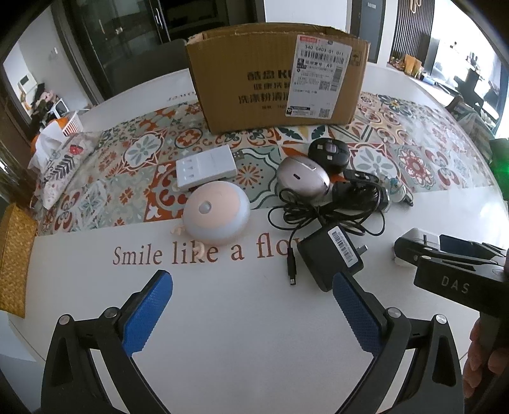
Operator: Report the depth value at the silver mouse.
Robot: 19.9 centimetres
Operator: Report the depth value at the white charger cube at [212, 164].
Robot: 23.3 centimetres
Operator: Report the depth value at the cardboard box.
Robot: 18.4 centimetres
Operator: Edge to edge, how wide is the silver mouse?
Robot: 6.0 centimetres
